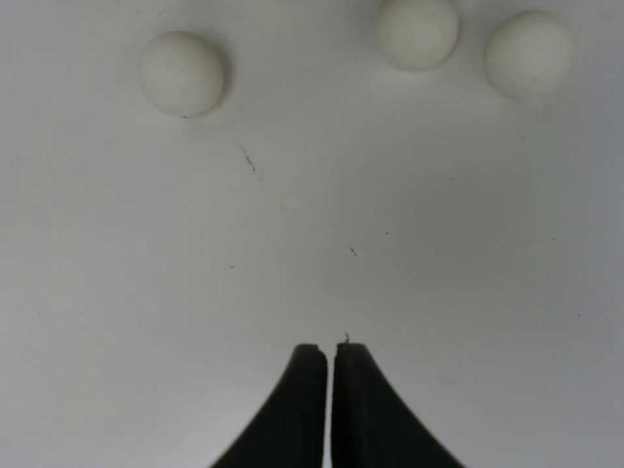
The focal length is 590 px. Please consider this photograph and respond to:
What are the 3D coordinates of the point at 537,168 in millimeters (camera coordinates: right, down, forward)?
(111, -32, 289)

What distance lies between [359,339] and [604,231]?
0.422ft

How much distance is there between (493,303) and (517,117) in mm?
94

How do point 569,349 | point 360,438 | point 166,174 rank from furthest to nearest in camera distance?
1. point 166,174
2. point 569,349
3. point 360,438

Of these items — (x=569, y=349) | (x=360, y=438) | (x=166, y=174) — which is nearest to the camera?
(x=360, y=438)

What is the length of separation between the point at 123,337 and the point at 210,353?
0.044 meters

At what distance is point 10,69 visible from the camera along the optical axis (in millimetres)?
316

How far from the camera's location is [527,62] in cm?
26.5

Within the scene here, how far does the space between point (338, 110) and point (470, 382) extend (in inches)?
5.83

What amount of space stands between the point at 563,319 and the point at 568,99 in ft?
0.359

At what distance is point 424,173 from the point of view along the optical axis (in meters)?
0.292

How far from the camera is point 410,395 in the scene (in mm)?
274

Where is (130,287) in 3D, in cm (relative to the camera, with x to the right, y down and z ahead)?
(-8.9, 2.7, 29.1)

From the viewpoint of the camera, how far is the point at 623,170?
0.287 metres

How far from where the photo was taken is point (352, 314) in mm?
282

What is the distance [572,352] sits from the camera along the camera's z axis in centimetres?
27.3

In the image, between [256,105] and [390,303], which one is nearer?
[390,303]

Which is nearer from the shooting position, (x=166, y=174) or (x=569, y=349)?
(x=569, y=349)

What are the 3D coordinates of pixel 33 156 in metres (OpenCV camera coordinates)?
(-0.144, -0.040, 0.306)

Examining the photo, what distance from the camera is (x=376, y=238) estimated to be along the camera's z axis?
0.288 m

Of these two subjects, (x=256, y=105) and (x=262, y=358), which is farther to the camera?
(x=256, y=105)

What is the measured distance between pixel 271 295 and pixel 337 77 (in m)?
0.117

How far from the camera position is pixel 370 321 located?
28.1cm
